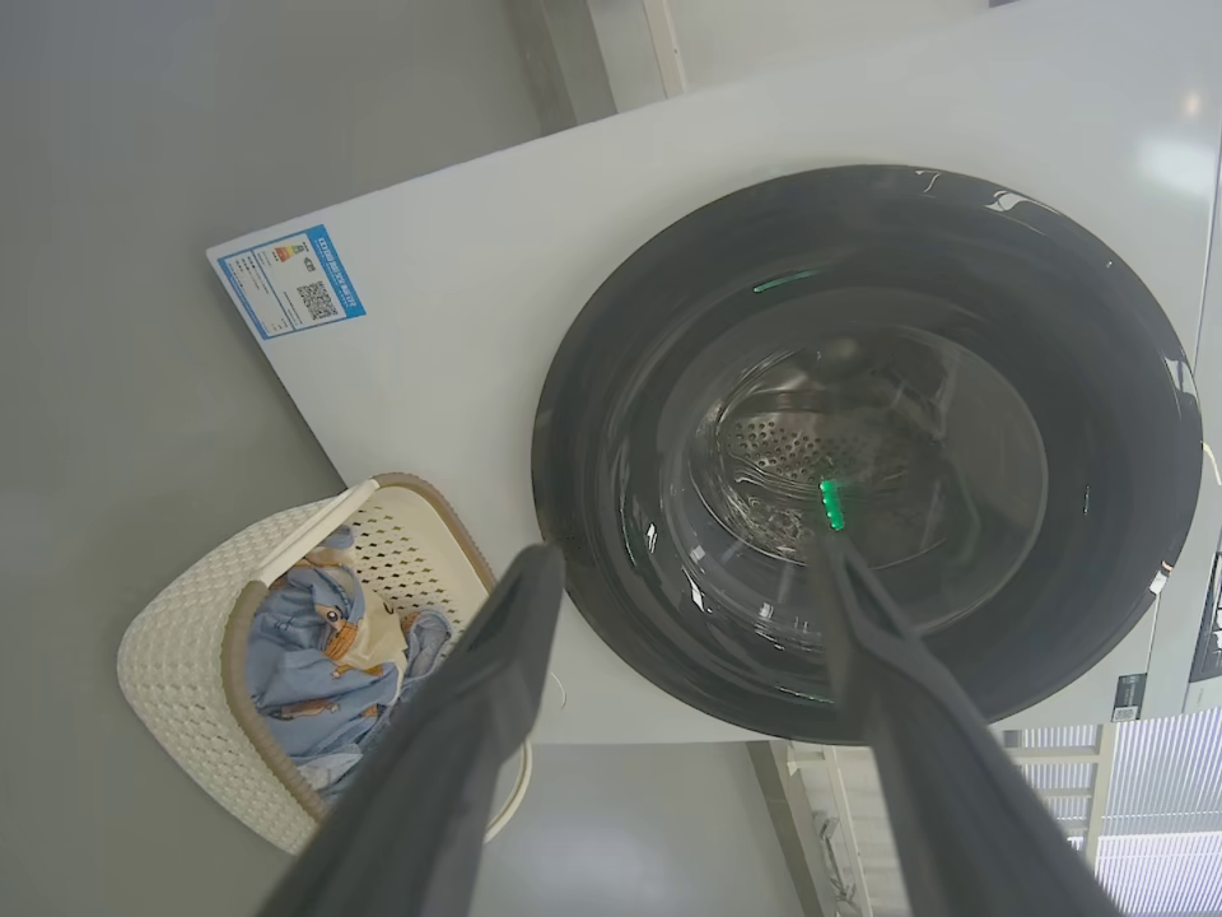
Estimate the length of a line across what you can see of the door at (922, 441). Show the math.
True span ≈ 44.9 cm
Edge pixels: (534, 505), (1196, 397)
Apparent span = √((1196 − 534)² + (505 − 397)²) = 671 px
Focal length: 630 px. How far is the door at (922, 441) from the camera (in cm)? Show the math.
Depth = focal length × true span ÷ apparent span = 630 × 44.9 ÷ 671 = 42.2 cm
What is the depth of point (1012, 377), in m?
0.425
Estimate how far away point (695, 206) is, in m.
0.386
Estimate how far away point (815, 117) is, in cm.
35.2
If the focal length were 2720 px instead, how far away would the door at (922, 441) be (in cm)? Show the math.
Depth = focal length × true span ÷ apparent span = 2720 × 44.9 ÷ 671 = 182.0 cm
